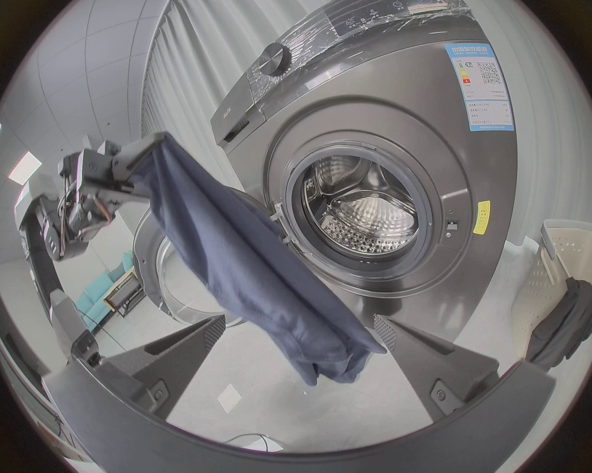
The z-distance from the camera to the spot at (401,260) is 30 cm.
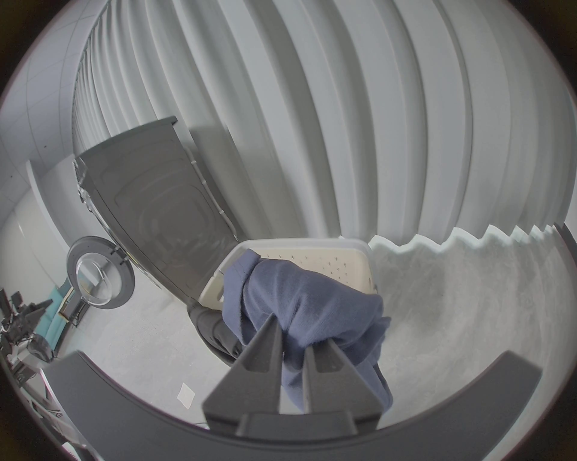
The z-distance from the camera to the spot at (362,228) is 66 cm.
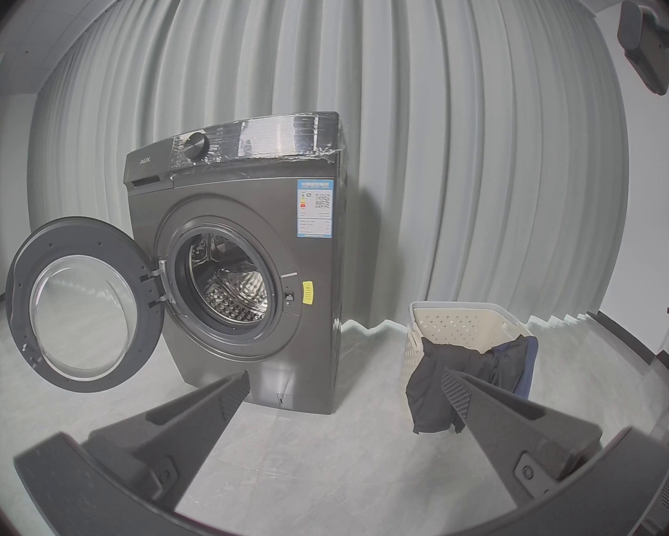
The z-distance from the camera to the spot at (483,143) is 74 cm.
